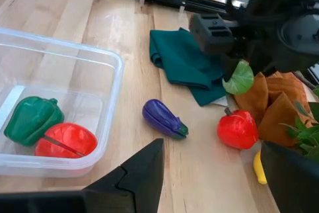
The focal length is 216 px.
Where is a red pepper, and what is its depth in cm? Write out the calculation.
Location: (238, 130)
Edge pixels: (216, 129), (257, 129)
Apparent size = 257 − 216 = 41 px
Real size ≈ 6.0 cm
Distance from the camera = focal length × real size / apparent size = 216 × 6.0 / 41 = 31.6 cm
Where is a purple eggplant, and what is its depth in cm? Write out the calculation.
Location: (164, 118)
Edge pixels: (145, 104), (182, 138)
Apparent size = √((182 − 145)² + (138 − 104)²) = 50 px
Real size ≈ 7.2 cm
Distance from the camera = focal length × real size / apparent size = 216 × 7.2 / 50 = 31.1 cm
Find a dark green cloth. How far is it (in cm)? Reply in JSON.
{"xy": [185, 56], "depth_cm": 42.0}
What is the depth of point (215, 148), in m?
0.33
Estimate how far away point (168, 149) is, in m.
0.30
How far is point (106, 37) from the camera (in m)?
0.42
